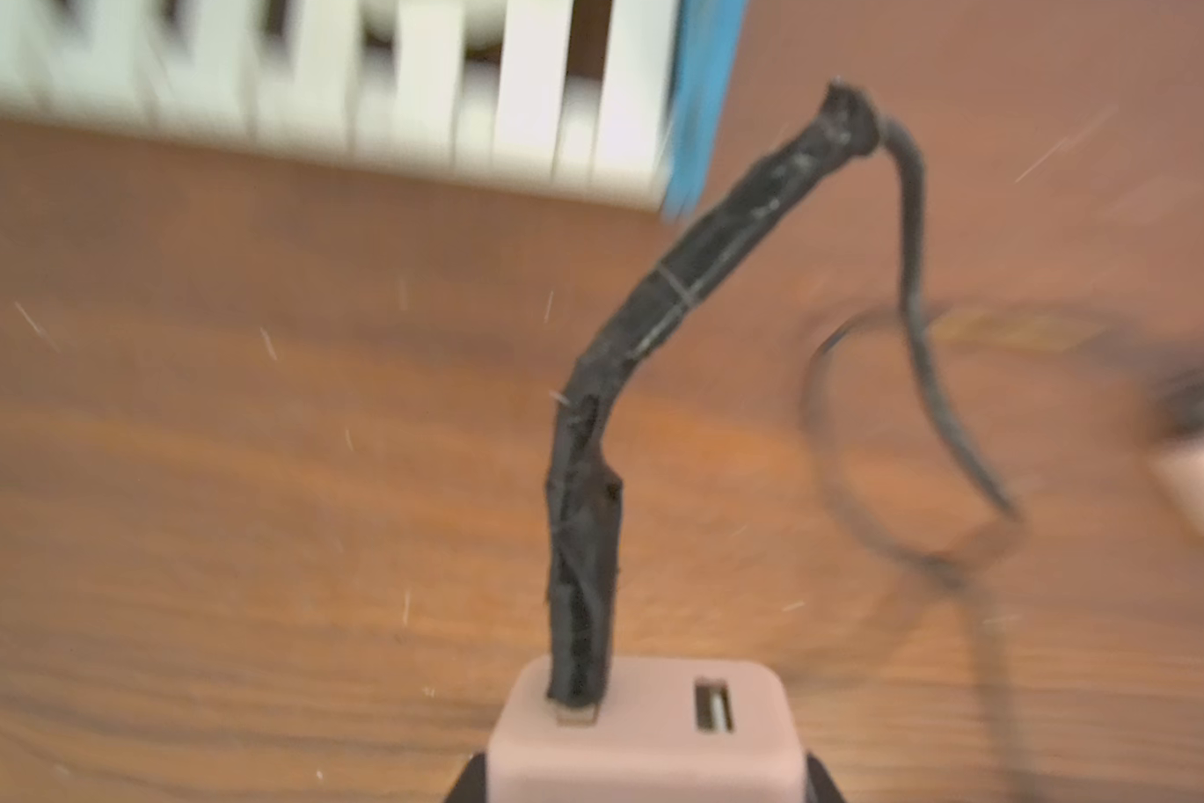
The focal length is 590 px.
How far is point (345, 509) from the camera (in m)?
0.20
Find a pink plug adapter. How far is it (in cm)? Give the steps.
Position in the image: (649, 796)
Opposite edges: (487, 786), (806, 786)
Apparent size = 806 - 487 = 319 px
True size ~ 4.0 cm
Distance from the camera = focal length * true size / apparent size = 590 * 4.0 / 319 = 7.4 cm
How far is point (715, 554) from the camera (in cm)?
20.5
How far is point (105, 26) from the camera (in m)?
0.18
